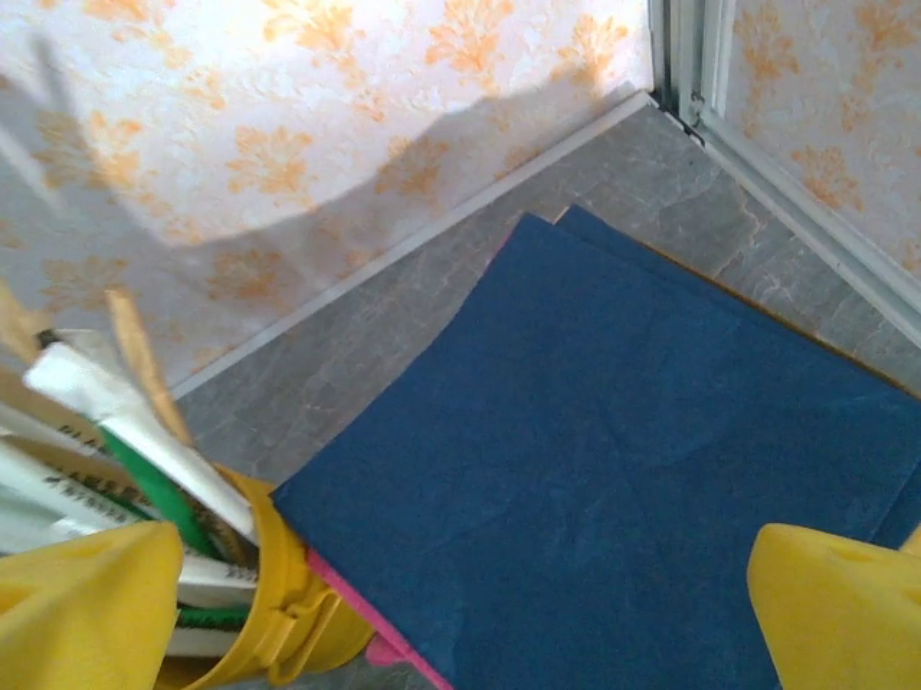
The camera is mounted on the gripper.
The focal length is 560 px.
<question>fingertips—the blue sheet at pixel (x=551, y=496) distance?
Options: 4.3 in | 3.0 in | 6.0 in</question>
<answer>6.0 in</answer>
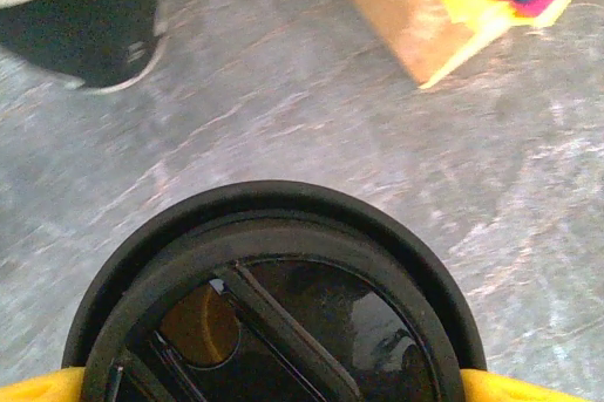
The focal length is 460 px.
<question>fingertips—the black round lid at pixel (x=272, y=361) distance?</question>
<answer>0.5 in</answer>
